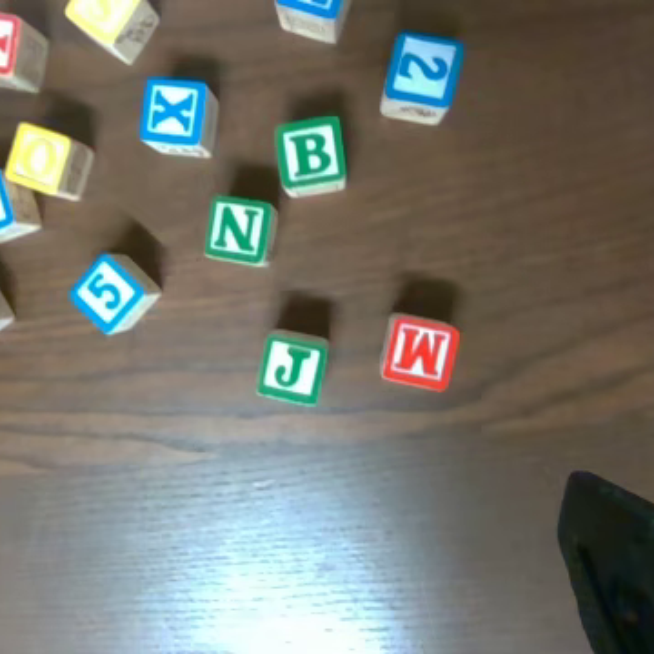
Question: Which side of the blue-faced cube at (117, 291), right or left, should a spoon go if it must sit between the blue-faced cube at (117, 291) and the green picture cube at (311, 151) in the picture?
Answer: right

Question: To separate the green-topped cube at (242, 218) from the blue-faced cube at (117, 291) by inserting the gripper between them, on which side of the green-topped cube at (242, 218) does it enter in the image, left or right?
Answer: left

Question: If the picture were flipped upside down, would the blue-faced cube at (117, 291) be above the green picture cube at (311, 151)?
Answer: yes

